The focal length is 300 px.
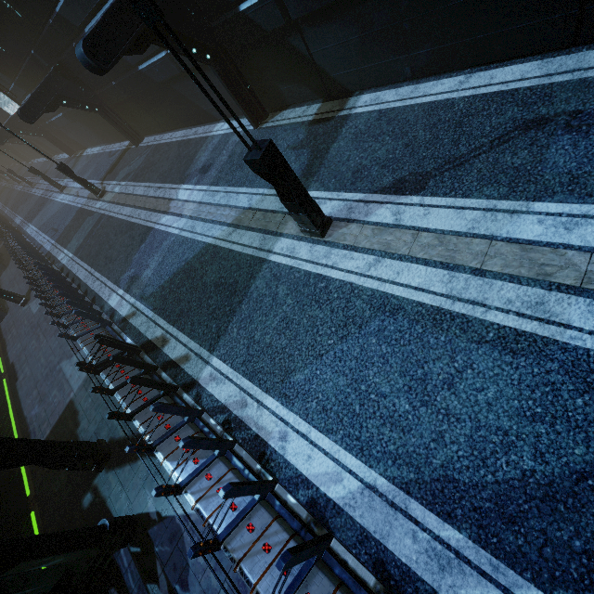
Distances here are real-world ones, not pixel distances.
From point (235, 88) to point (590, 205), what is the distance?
10.6 metres

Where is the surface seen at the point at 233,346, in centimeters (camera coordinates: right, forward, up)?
(-152, 711, -119)

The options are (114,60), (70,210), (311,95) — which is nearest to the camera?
(114,60)

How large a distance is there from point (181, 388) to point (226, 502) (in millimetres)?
3226

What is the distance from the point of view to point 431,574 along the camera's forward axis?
12.1ft

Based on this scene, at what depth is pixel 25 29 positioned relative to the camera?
48.5ft

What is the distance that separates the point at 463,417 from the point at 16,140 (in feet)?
171

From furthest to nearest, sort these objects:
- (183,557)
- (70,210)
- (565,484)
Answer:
(70,210), (183,557), (565,484)

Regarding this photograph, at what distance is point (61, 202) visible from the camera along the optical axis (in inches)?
931

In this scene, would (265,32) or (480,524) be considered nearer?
(480,524)

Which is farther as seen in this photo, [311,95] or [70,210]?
[70,210]

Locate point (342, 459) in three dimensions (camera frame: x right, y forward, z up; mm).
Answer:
(738, 4773, -2618)

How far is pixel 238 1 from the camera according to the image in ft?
26.5

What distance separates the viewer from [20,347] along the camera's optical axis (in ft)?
47.4

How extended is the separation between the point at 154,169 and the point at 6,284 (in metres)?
16.0

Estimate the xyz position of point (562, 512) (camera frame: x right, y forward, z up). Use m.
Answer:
(3.00, 3.35, -2.43)

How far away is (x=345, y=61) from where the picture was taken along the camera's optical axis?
8.30 m

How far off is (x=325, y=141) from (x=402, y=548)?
928 centimetres

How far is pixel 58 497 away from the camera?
8.07 m

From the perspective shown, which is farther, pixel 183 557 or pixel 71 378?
pixel 71 378

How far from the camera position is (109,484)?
7.26m

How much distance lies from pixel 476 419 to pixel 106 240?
16.6m

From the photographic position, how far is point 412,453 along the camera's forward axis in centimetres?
432
